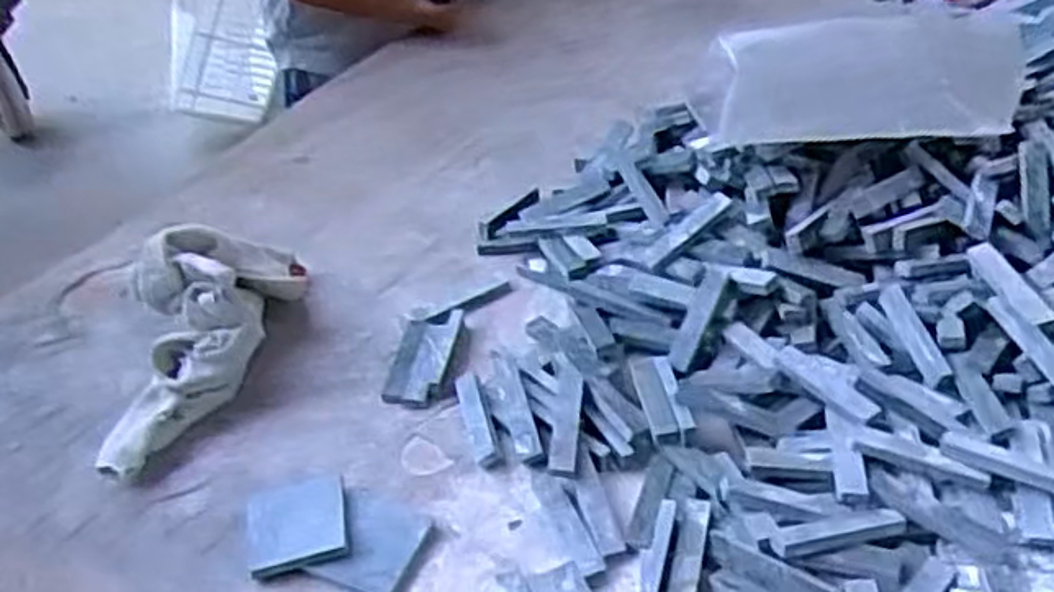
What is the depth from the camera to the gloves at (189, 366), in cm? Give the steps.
Opposite edges: (263, 244), (103, 473)
Actual size across the line of sight ≈ 15.3 cm
Apparent size = sqrt((263 - 103)^2 + (473 - 244)^2) = 279 px
Focal length ≈ 1040 px
Distance = focal length * actual size / apparent size = 1040 * 15.3 / 279 = 57.0 cm
